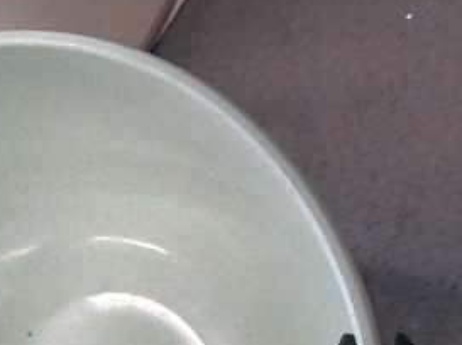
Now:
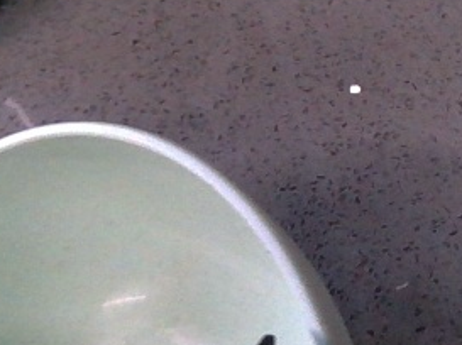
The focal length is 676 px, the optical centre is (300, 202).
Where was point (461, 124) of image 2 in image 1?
[461, 207]
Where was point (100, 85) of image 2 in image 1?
hidden
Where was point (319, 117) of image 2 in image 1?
[357, 201]
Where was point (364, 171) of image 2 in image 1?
[390, 242]
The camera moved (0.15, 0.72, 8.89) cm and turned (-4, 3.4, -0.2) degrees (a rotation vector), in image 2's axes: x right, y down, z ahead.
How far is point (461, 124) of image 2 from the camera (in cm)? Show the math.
Same point in image 1: (461, 207)
Lens distortion: small
Corrected for the turn = (461, 207) rotated by (4, -3.4, 0.2) degrees = (419, 160)
Disparity in x = 419 − 461 = -42 px
Pixels from centre = 419 − 300 = 119 px
Depth = (focal length × move right − pixels from centre × move ahead) ÷ disparity = (676 × 0.15 − 119 × 8.89) ÷ (-42) = (101.4 − 1057.91) ÷ (-42) = -956.51 ÷ (-42) = 22.8 cm
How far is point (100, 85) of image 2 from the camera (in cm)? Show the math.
Same point in image 1: hidden, so can't triangulate
Depth by eye ≈ 26.4 cm
